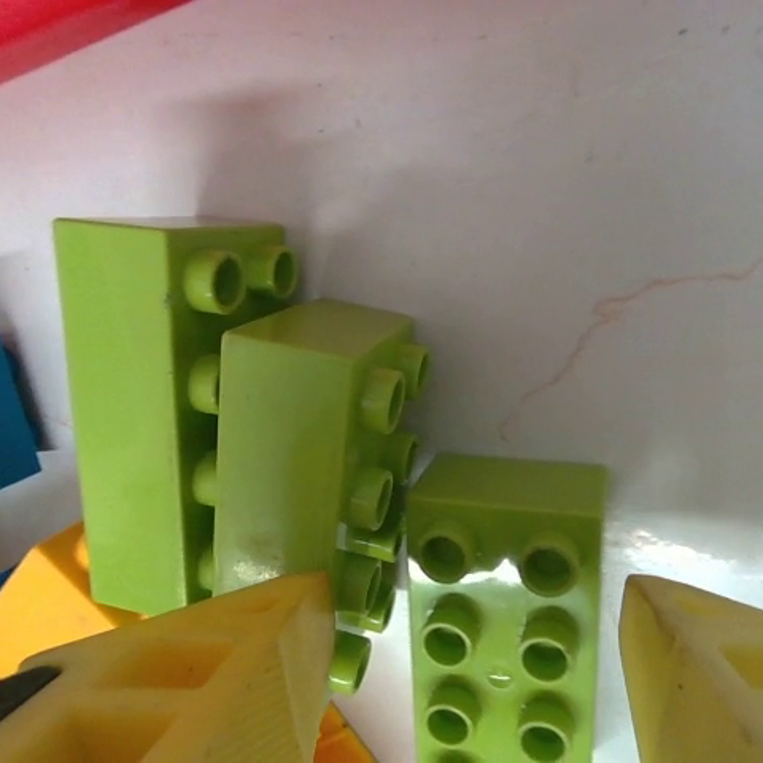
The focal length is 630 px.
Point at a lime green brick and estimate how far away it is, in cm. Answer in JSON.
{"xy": [507, 612], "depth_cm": 10.1}
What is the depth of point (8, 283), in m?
0.13
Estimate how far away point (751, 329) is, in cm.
10.0
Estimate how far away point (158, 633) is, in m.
0.07
